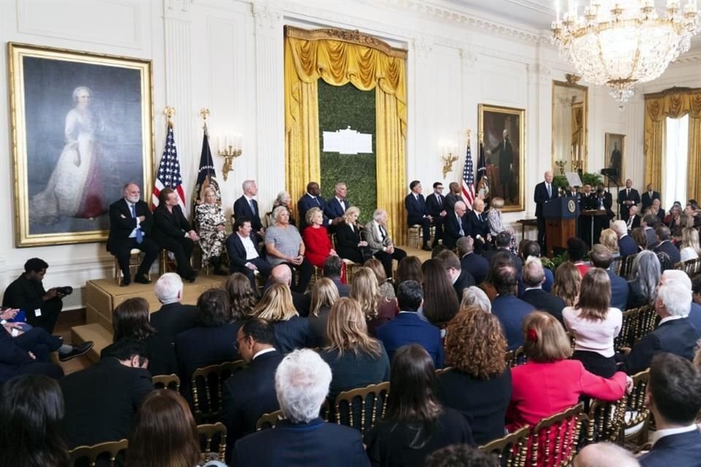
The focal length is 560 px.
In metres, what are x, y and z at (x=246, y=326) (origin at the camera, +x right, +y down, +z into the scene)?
(-0.56, 0.50, 3.01)

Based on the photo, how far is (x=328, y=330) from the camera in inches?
130

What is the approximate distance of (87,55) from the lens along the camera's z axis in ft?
24.6

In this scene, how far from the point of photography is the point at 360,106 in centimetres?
1089

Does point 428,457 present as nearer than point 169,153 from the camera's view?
Yes

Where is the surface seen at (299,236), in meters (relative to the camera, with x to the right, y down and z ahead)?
(-0.74, 0.04, 7.99)

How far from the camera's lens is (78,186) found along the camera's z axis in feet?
24.6

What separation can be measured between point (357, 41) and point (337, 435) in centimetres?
955

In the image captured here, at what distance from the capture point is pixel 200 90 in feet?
28.4

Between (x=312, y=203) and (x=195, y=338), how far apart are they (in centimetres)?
585

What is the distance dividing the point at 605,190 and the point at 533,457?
15695mm

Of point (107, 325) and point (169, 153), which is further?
point (169, 153)

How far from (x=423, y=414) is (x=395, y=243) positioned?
30.7 ft

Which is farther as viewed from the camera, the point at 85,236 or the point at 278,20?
the point at 278,20

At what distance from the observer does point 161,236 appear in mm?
7406

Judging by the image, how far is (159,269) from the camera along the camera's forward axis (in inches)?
314

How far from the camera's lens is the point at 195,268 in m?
8.47

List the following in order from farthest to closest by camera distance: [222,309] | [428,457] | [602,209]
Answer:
1. [602,209]
2. [222,309]
3. [428,457]

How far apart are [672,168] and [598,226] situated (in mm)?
5150

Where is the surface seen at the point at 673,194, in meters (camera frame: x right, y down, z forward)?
(9.96, -1.20, 17.22)

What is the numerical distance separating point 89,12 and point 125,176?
7.33ft

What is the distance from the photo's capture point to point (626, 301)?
5797mm

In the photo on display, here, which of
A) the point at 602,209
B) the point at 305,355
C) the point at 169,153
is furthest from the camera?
the point at 602,209
